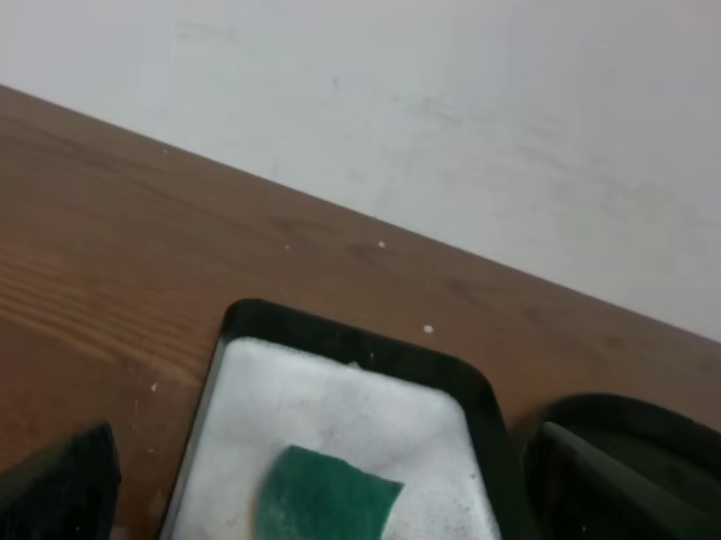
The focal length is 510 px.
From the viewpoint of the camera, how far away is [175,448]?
0.266 metres

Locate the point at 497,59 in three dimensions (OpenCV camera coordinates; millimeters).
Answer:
(139, -215, 527)

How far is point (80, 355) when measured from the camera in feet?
0.955

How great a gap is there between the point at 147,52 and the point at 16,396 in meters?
0.393

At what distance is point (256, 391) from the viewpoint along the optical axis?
307 millimetres

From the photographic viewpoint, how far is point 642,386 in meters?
0.538

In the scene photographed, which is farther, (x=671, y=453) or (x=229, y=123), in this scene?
(x=229, y=123)

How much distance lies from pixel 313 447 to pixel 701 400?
479 mm

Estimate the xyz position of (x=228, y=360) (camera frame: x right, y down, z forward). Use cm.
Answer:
(-8.5, 5.8, 31.9)

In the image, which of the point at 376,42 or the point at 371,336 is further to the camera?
the point at 376,42

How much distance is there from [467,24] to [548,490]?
51.0cm

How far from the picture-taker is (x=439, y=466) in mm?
315

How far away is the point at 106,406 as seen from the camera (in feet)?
0.889

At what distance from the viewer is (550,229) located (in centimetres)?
63.4

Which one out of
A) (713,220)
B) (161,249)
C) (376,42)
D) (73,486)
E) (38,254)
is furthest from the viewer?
(713,220)

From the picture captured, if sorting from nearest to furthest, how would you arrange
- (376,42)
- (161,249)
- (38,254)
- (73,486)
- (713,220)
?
(73,486), (38,254), (161,249), (376,42), (713,220)

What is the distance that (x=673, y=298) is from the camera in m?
0.694

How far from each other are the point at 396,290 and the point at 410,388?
0.155 meters

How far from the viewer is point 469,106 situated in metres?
0.550

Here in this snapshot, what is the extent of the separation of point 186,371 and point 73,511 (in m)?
0.248

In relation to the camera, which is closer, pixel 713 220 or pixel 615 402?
pixel 615 402

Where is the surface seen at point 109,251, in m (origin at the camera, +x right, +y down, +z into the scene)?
(-0.197, -0.015, 0.382)

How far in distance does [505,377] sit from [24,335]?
370 millimetres
